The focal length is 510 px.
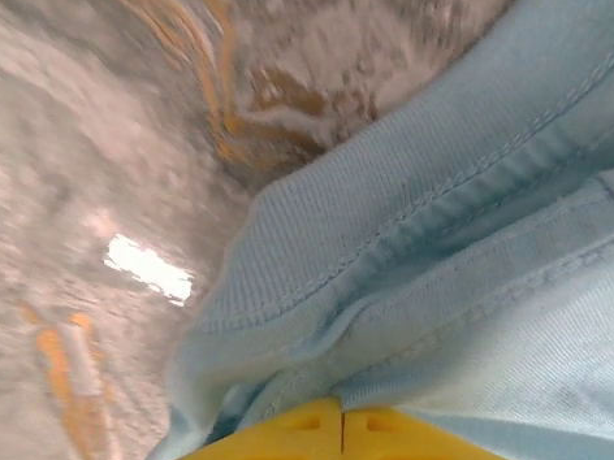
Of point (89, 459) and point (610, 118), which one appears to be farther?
point (89, 459)

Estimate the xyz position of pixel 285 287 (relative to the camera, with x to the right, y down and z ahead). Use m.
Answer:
(-0.004, 0.010, 0.086)

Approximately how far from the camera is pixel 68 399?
0.117 m

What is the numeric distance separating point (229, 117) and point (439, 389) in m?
0.060

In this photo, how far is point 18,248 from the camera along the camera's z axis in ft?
0.335

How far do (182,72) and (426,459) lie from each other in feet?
0.235

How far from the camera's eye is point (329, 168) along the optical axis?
0.296ft

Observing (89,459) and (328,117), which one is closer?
(328,117)

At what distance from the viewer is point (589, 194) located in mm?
86

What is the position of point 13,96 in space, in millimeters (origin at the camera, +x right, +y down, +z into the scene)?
(-50, -23, 90)

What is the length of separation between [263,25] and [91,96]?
0.032 meters

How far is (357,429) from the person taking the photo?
7.6 centimetres

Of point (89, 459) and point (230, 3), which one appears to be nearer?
point (230, 3)

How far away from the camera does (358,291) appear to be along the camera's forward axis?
88 mm

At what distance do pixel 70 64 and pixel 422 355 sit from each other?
0.077 metres

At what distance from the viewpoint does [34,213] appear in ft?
0.325

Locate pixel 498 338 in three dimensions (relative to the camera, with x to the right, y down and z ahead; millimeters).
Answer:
(33, 19, 87)

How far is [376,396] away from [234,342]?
0.085 feet

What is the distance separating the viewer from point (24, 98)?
90mm

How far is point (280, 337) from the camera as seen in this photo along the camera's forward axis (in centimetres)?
8.6
